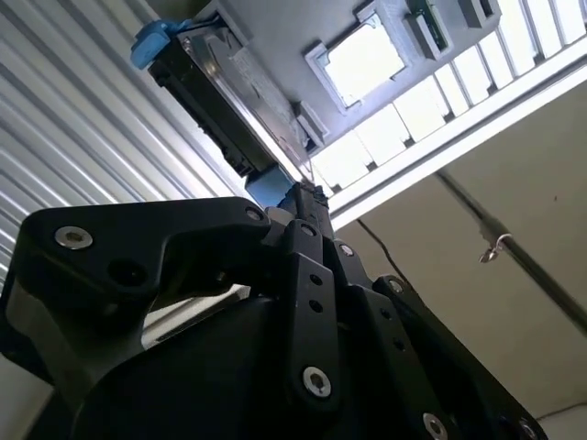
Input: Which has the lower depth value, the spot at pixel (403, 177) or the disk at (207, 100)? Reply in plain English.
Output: Depth-wise, of the spot at pixel (403, 177) and the disk at (207, 100), the nearer is the disk at (207, 100).
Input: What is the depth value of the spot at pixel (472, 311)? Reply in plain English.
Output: The spot at pixel (472, 311) has a depth from the camera of 1.27 m.
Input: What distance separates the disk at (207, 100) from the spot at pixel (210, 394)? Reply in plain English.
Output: The straight-line distance between the disk at (207, 100) and the spot at pixel (210, 394) is 0.13 m.
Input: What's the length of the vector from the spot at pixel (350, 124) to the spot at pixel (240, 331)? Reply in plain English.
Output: Measured point to point, the spot at pixel (350, 124) and the spot at pixel (240, 331) are 0.26 m apart.
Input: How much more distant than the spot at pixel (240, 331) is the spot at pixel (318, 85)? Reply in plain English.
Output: The offset in depth of the spot at pixel (318, 85) relative to the spot at pixel (240, 331) is 0.22 m.
